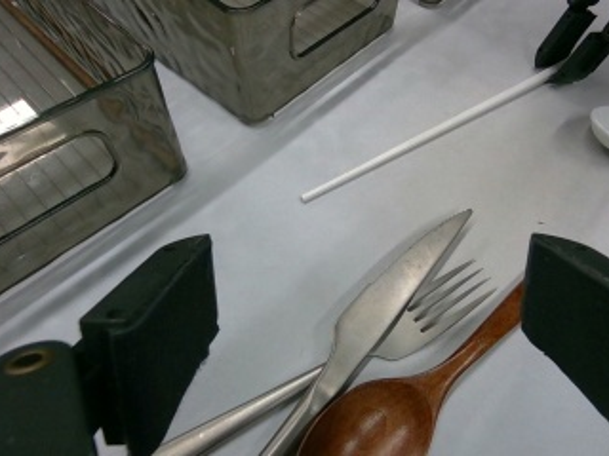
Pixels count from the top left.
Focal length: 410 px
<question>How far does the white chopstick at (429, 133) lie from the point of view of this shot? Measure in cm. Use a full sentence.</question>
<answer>From the viewpoint of this photo, the white chopstick at (429, 133) is 25.4 centimeters away.</answer>
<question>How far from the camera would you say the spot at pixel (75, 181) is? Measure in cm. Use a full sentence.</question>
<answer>The camera's distance to the spot at pixel (75, 181) comes out to 23.2 centimeters.</answer>
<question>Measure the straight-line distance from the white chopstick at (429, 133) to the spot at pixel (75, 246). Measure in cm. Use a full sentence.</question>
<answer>The real-world distance between the white chopstick at (429, 133) and the spot at pixel (75, 246) is approximately 20.8 centimeters.</answer>
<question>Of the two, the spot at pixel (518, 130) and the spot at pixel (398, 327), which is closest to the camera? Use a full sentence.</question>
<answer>In the depth comparison of the spot at pixel (518, 130) and the spot at pixel (398, 327), the closer one is the spot at pixel (398, 327).</answer>
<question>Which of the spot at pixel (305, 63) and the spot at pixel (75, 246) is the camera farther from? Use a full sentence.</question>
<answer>Of the spot at pixel (305, 63) and the spot at pixel (75, 246), the camera is farther from the spot at pixel (305, 63).</answer>
